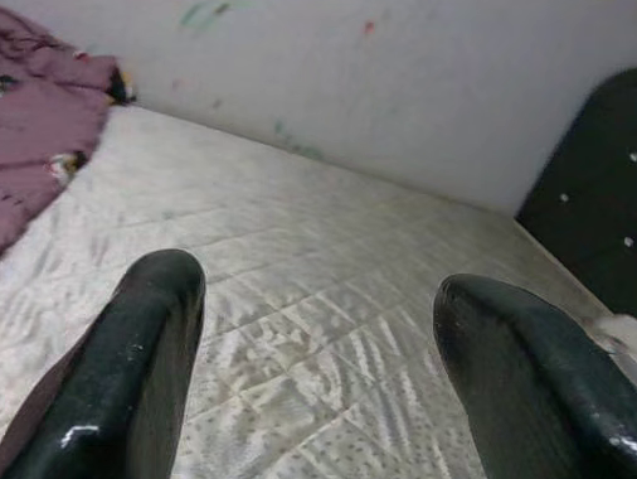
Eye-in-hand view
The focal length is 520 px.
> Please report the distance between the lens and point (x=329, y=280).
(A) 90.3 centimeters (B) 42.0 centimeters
A
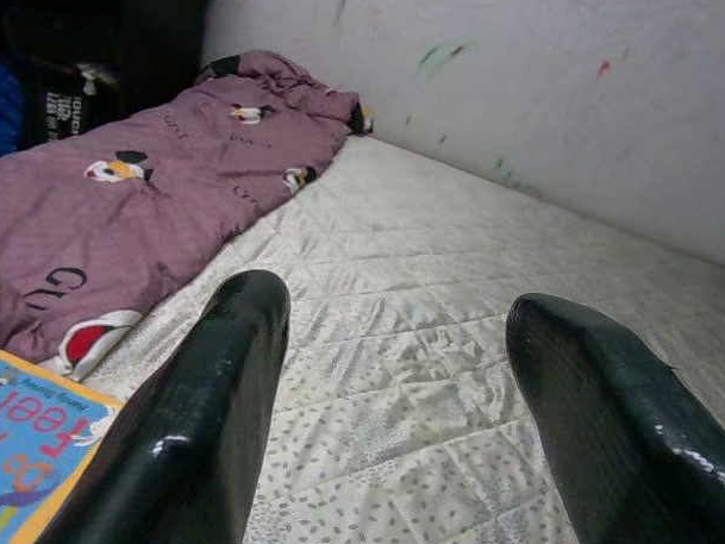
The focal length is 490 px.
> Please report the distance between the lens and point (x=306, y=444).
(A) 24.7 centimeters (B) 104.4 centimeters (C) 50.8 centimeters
C
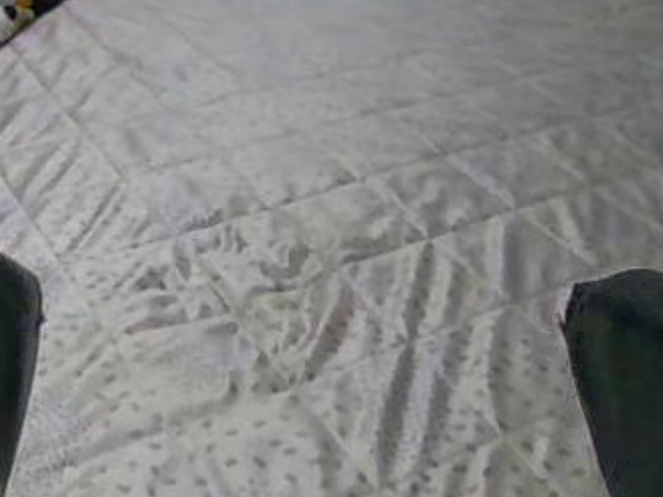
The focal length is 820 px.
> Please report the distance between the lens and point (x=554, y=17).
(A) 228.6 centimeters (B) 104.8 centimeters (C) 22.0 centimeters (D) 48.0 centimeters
B
